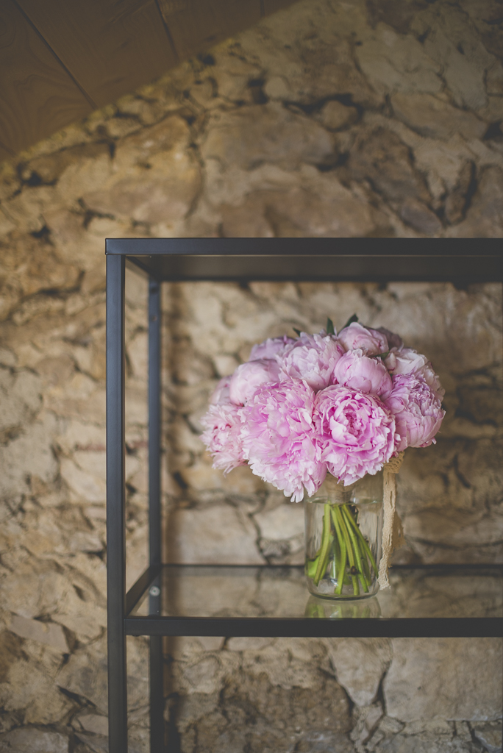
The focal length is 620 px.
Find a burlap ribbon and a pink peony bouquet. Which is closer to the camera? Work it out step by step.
Burlap ribbon: pixel (390, 519), depth ~ 68.1 cm
Pink peony bouquet: pixel (323, 408), depth ~ 60.4 cm
Compare the depths: 60.4 < 68.1
Closer: pink peony bouquet
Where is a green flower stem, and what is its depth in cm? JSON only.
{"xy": [348, 548], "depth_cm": 72.0}
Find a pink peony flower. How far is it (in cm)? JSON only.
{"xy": [282, 438], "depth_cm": 61.7}
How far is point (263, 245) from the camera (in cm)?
66.3
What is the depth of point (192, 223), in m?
0.877
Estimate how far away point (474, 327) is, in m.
0.873
